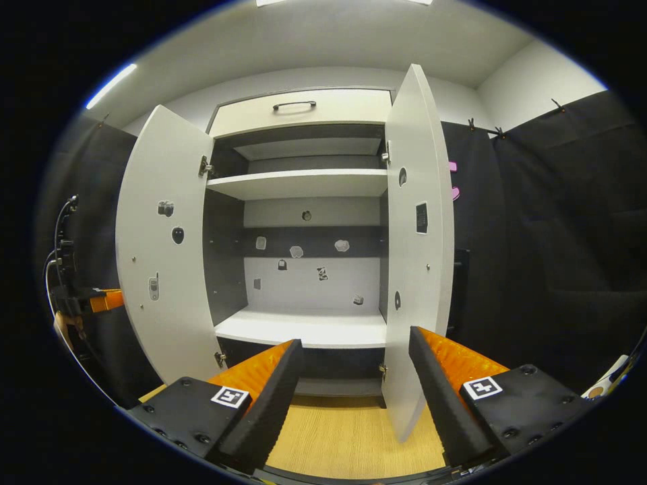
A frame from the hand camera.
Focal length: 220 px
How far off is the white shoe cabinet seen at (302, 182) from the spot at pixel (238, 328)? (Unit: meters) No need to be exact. Around 0.19 meters, point to point.
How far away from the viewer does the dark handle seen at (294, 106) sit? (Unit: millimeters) Around 182 millimeters.
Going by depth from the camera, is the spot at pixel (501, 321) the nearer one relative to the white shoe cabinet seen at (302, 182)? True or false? false
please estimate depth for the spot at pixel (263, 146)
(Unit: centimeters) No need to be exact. Its depth is about 24 centimeters.
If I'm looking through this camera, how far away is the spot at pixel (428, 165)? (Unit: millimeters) 87 millimeters or so.
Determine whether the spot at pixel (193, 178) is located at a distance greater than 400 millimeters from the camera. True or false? false
